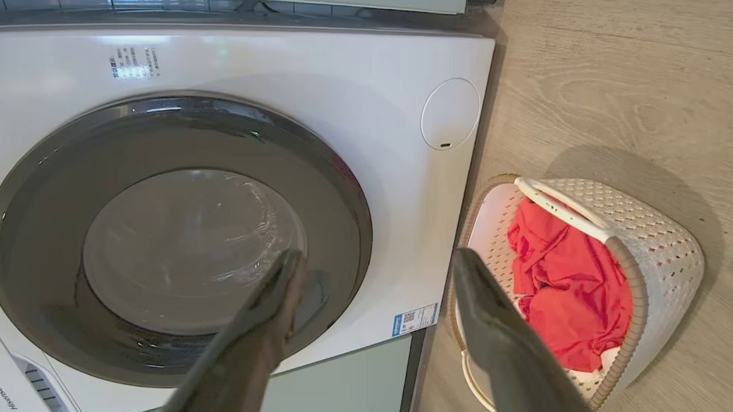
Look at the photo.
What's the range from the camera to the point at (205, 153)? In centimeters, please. Around 44.4 centimeters.
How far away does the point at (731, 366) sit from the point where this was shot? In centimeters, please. Around 34.1 centimeters.
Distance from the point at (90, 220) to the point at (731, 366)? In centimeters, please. Around 71.5 centimeters.
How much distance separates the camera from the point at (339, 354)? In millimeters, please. Around 765 millimeters.
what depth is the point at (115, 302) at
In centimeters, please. Around 53.3 centimeters.
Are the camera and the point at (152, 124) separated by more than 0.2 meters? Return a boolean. True
